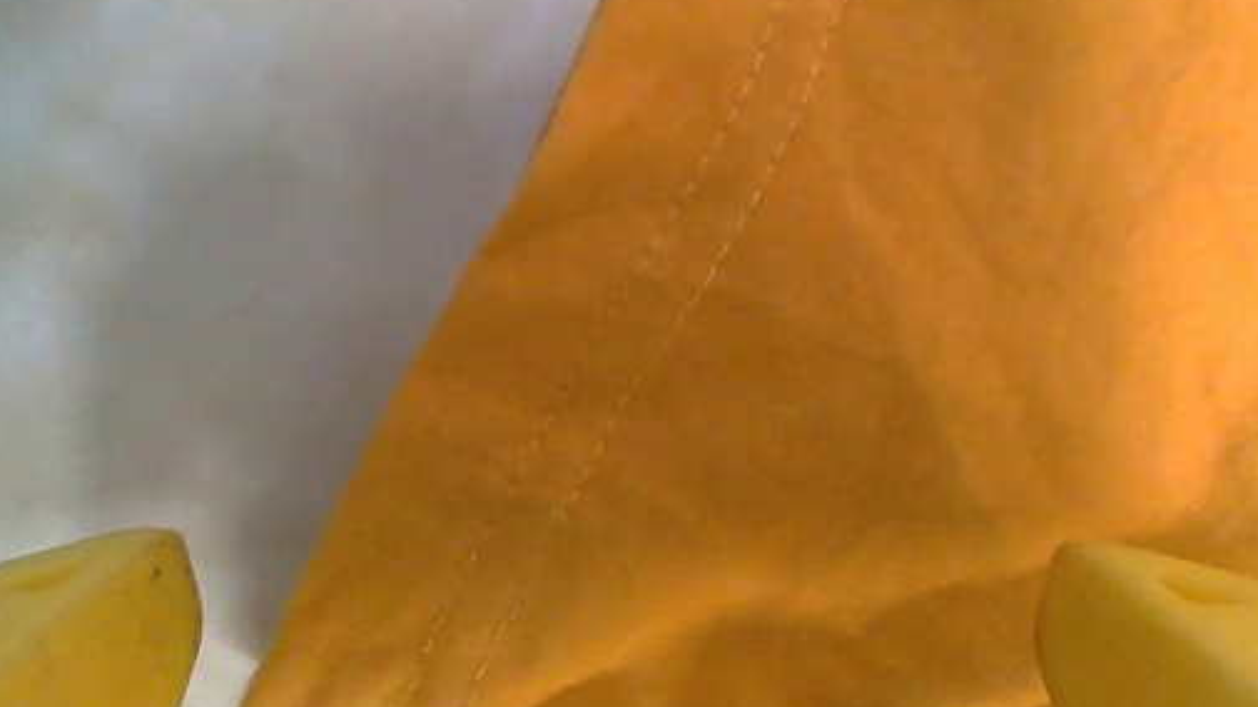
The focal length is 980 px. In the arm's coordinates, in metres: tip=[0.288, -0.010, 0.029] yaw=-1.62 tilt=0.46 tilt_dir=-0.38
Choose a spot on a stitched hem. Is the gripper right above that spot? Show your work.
Stitched hem: at (703, 222)
Where the gripper would land: (596, 532)
Gap right in the image ≈ 0.012 m
Gap up in the image ≈ 0.035 m
Image right, in the arm's axes = (cos(yaw), sin(yaw)) = (cos(-1.62), sin(-1.62)) = (-0.049, -0.999)
Image up, in the arm's axes = (-sin(yaw), cos(yaw)) = (0.999, -0.049)
Move = gap right × image right + gap up × image up = 0.012 × (-0.049, -0.999) + 0.035 × (0.999, -0.049) = (0.034, -0.014) m
Target = tip + move = (0.288, -0.010) + (0.034, -0.014) = (0.322, -0.024) m
Distance to move = √(0.034² + (-0.014)²) = 0.037 m
Lined up (within 0.02 m)? 0.037 ≥ 0.02, so no
